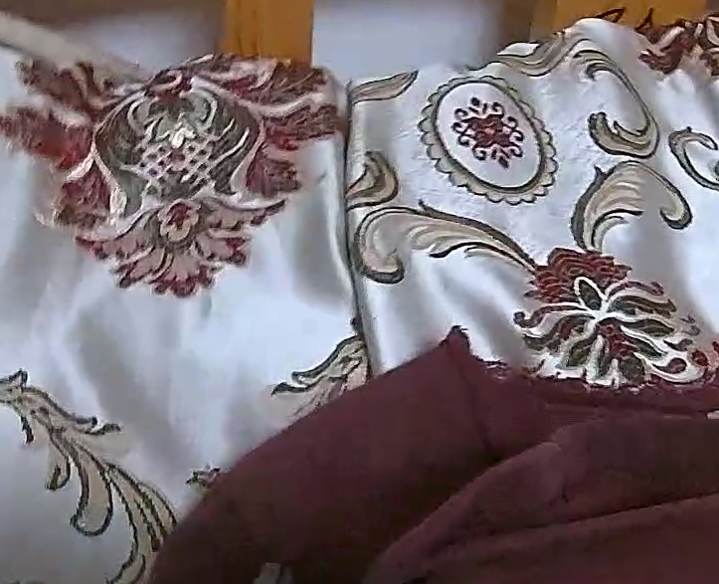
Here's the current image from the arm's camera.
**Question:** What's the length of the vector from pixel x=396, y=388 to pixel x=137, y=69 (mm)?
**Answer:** about 222 millimeters

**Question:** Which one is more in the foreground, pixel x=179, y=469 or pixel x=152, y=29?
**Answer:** pixel x=179, y=469

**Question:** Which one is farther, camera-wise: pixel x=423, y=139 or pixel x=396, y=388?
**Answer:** pixel x=423, y=139

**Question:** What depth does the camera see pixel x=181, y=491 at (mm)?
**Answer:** about 226 millimeters

